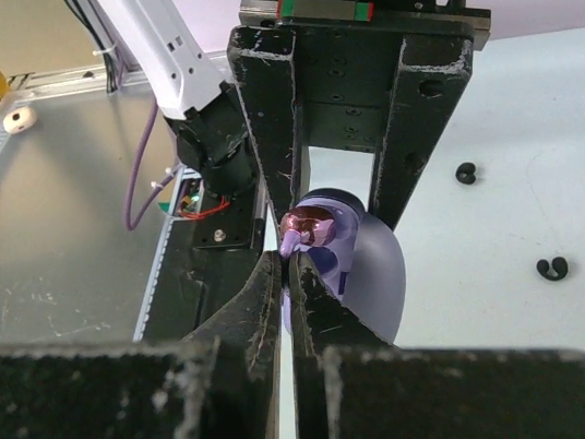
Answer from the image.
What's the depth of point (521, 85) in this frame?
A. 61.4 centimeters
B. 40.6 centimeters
A
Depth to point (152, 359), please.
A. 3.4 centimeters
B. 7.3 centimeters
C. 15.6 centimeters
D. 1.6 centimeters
A
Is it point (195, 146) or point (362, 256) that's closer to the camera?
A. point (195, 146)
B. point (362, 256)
B
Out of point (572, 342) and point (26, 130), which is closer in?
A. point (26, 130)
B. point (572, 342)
B
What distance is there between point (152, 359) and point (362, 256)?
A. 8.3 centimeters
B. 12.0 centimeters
B
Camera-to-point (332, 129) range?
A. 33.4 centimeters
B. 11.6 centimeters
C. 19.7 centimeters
C
